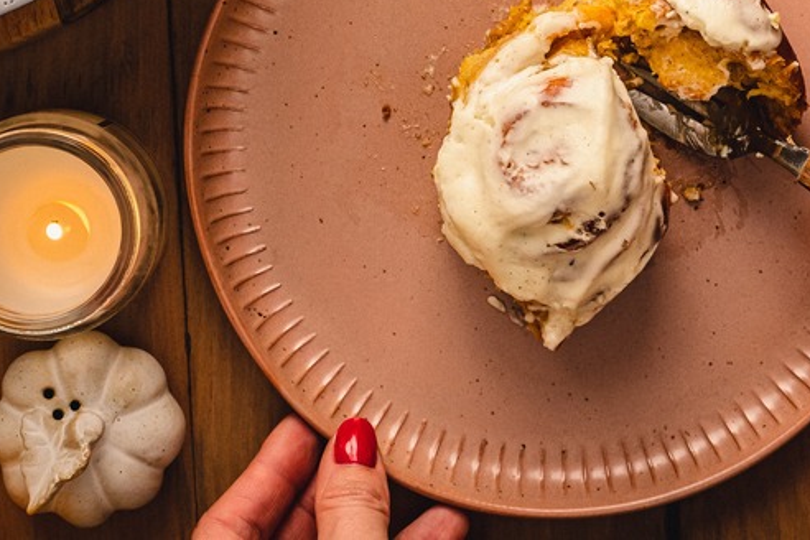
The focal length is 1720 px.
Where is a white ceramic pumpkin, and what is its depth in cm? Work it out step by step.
Location: (84, 428)
Edge pixels: (2, 468), (168, 391)
Size in pixels = √((168 − 2)² + (468 − 391)²) = 183 px
Physical size ≈ 5.5 cm
Depth = focal length × physical size ÷ size in pixels = 1720 × 5.5 ÷ 183 = 51.7 cm
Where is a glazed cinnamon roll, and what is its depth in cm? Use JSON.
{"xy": [581, 125], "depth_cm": 47.3}
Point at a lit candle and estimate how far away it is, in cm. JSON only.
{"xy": [37, 229], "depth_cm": 52.1}
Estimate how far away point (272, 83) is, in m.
0.51
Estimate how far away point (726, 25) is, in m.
0.48
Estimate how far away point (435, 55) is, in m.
0.52
